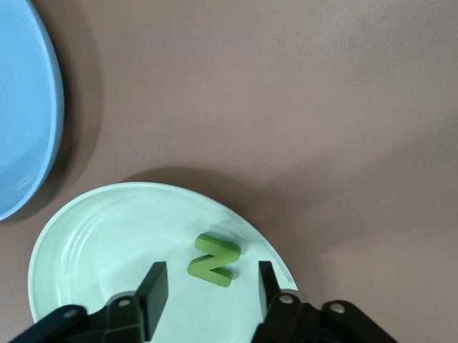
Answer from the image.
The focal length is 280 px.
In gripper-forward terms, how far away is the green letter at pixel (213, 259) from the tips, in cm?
2.6 centimeters or so.
